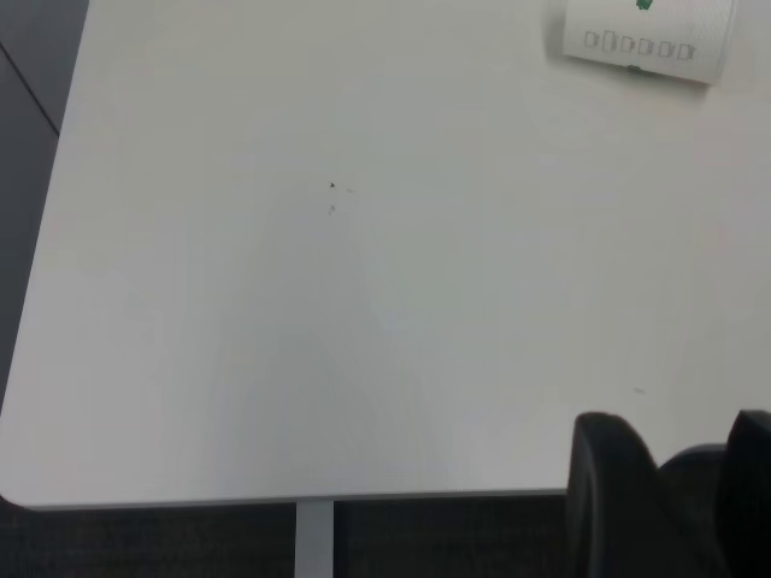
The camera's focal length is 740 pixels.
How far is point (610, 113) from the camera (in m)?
0.588
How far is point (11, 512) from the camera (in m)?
1.323
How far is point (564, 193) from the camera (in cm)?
55.8
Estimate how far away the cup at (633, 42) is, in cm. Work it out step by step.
Physical size ≈ 12.0 cm
Edge pixels: (563, 42), (727, 42)
Size in the image = 727 - 563 = 164 px
Distance from the camera = focal length × physical size / size in the image = 740 × 12.0 / 164 = 54.1 cm
